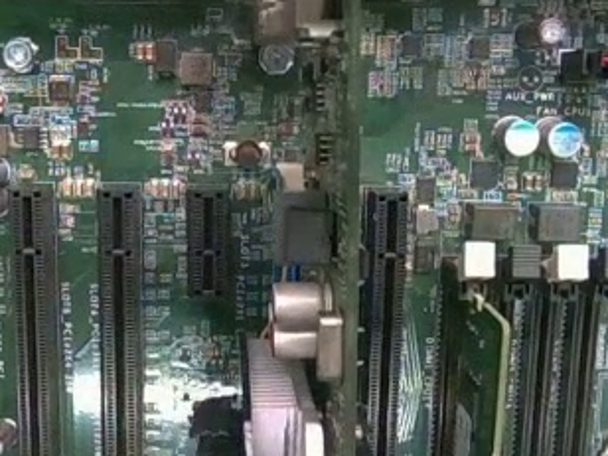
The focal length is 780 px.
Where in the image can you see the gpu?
(303, 306)

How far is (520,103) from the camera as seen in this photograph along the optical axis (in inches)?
7.29

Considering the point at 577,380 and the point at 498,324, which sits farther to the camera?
the point at 577,380

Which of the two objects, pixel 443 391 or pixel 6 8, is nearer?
pixel 6 8

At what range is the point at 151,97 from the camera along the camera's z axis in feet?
0.582

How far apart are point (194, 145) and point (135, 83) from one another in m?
0.020

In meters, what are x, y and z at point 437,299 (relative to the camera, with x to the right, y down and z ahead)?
(0.032, 0.017, 0.192)

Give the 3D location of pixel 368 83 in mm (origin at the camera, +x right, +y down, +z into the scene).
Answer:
(15, -34, 181)

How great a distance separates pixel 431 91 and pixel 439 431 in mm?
82

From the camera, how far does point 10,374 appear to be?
0.608 ft

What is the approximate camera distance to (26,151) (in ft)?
0.580

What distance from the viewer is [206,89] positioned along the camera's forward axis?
0.585 feet

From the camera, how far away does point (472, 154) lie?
7.33 inches

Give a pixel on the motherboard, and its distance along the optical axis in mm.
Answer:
(119, 111), 177 mm

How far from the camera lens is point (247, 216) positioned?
0.604 ft

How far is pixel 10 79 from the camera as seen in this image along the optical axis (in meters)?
0.174

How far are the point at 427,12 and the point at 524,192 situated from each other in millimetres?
48

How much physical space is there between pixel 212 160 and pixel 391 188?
1.66 inches
